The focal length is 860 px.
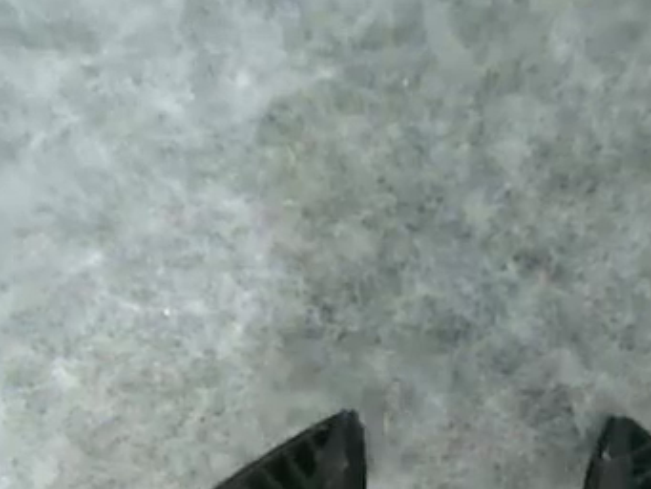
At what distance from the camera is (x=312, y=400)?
0.127 m

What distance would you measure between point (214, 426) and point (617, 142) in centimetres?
7.1

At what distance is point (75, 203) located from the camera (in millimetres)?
123

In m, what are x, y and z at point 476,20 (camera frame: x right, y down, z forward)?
(0.019, -0.028, 0.108)

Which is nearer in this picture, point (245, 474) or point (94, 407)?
point (245, 474)

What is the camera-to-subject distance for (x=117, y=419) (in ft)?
0.436

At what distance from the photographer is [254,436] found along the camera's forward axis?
0.428ft

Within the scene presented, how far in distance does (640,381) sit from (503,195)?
0.034m

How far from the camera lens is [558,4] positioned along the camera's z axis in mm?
106

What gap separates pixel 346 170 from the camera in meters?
0.116

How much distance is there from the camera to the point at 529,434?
0.124m

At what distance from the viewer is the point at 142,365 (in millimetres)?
129

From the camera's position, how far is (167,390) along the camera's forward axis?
0.427ft

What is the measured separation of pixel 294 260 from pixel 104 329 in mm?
30

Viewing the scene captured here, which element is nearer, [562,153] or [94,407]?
[562,153]

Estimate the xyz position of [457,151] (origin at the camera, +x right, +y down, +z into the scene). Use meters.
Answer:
(0.017, -0.012, 0.113)

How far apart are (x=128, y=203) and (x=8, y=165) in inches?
0.66

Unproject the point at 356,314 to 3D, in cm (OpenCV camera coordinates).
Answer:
(0.4, 1.0, 12.2)

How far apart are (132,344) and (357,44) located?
54mm

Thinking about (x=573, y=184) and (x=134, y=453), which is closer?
(x=573, y=184)

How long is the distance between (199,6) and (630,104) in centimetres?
5.6
